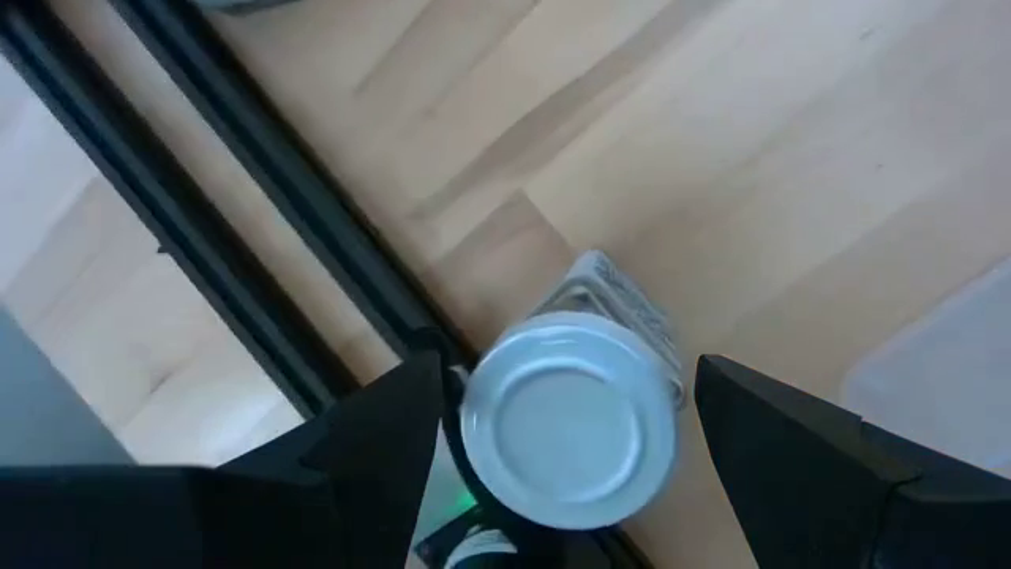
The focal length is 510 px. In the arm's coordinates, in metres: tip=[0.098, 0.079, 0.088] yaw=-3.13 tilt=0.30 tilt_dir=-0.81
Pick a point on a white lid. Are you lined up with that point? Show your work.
White lid: at (566, 411)
Where the gripper would land: (557, 378)
Gap right in the image ~ 0.003 m
Gap up in the image ~ -0.004 m
Image right, in the arm's axes = (cos(yaw), sin(yaw)) = (cos(-3.13), sin(-3.13)) = (-1.000, -0.012)
Image up, in the arm's axes = (-sin(yaw), cos(yaw)) = (0.012, -1.000)
Move = gap right * image right + gap up * image up = 0.003 * (-1.000, -0.012) + (-0.004) * (0.012, -1.000) = (-0.003, 0.004) m
Goal = tip + move = (0.098, 0.079) + (-0.003, 0.004) = (0.095, 0.083) m
Length of the move = sqrt((-0.003)**2 + 0.004**2) = 0.005 m
Lined up (within 0.02 m)? 0.005 < 0.02, so yes
